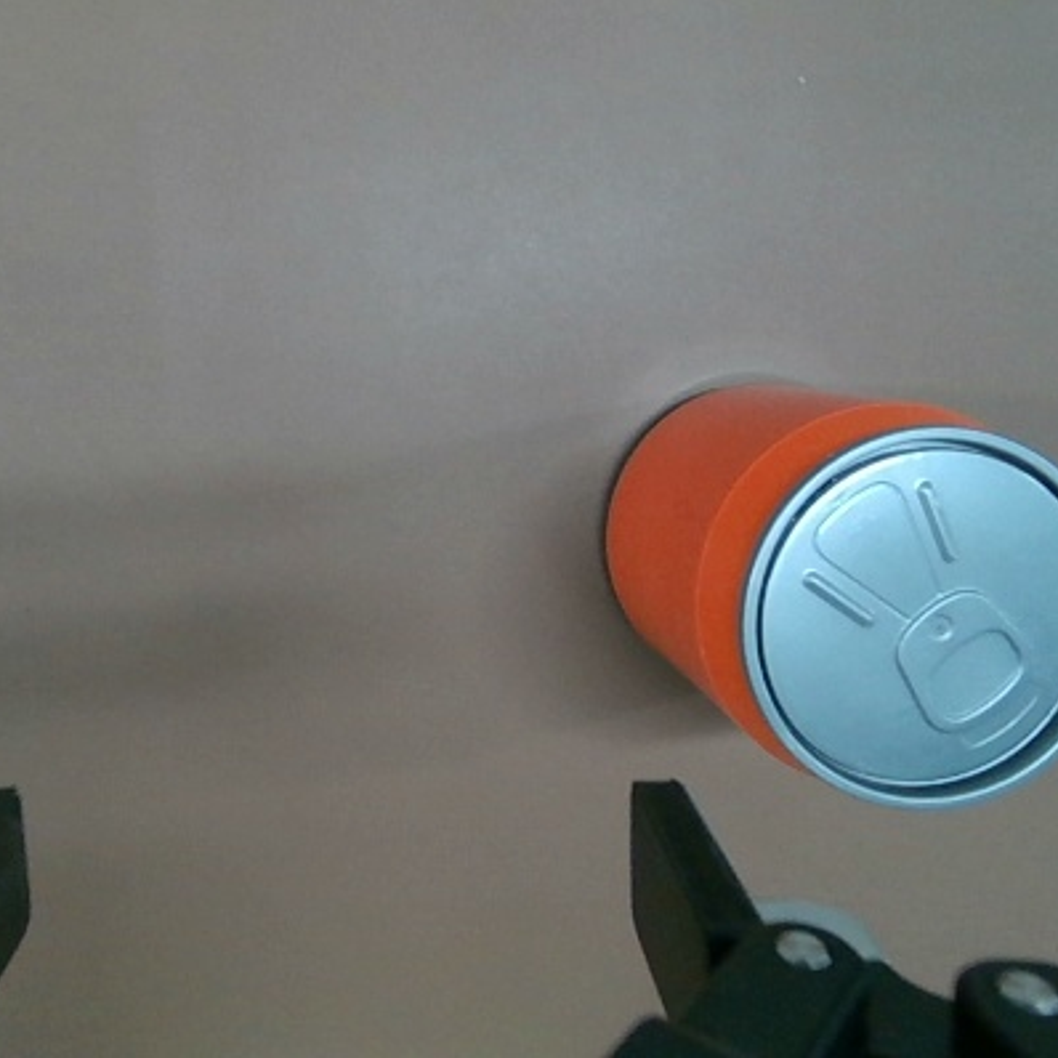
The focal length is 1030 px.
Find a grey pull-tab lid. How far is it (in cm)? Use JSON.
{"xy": [931, 591], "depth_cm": 42.6}
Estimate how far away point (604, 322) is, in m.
0.613
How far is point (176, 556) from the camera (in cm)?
61.7
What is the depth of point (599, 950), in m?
0.656
